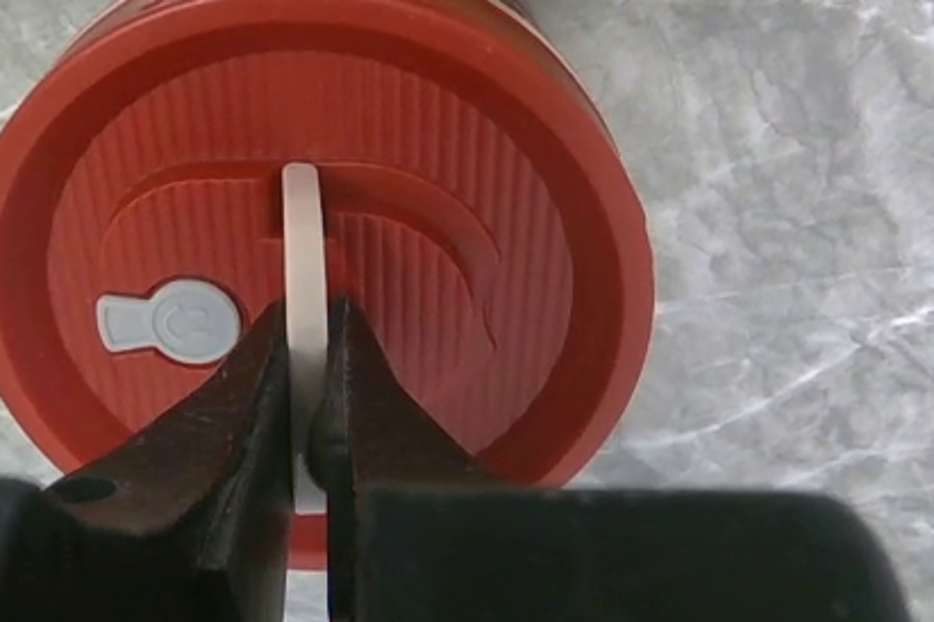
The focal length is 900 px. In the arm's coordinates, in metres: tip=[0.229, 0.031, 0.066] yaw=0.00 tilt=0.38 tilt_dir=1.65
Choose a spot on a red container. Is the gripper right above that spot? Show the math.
Red container: pixel (510, 289)
Where the gripper would land: (333, 157)
Offset right in the picture ≈ 0.033 m
Offset up in the picture ≈ 0.003 m
Picture right, in the arm's axes = (cos(yaw), sin(yaw)) = (cos(0.00), sin(0.00)) = (1.000, 0.000)
Picture up, in the arm's axes = (-sin(yaw), cos(yaw)) = (0.000, 1.000)
Move = offset right * picture right + offset up * picture up = 0.033 * (1.000, 0.000) + 0.003 * (0.000, 1.000) = (0.033, 0.003) m
Target = tip + move = (0.229, 0.031) + (0.033, 0.003) = (0.262, 0.034) m
Distance to move = sqrt(0.033^2 + 0.003^2) = 0.033 m
Lined up (within 0.02 m)? 0.033 >= 0.02, so no
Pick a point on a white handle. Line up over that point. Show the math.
White handle: pixel (307, 230)
Where the gripper would land: (333, 157)
Offset right in the picture ≈ 0.000 m
Offset up in the picture ≈ 0.021 m, ignoring height (the point only appears below the landing spot because of the viewpoint)
Picture right, in the arm's axes = (cos(yaw), sin(yaw)) = (cos(0.00), sin(0.00)) = (1.000, 0.000)
Picture up, in the arm's axes = (-sin(yaw), cos(yaw)) = (0.000, 1.000)
Move = offset right * picture right + offset up * picture up = 0.000 * (1.000, 0.000) + 0.021 * (0.000, 1.000) = (0.000, 0.021) m
Target = tip + move = (0.229, 0.031) + (0.000, 0.021) = (0.229, 0.052) m
Distance to move = sqrt(0.000^2 + 0.021^2) = 0.021 m
Lined up before the move (within 0.02 m)? 0.021 >= 0.02, so no
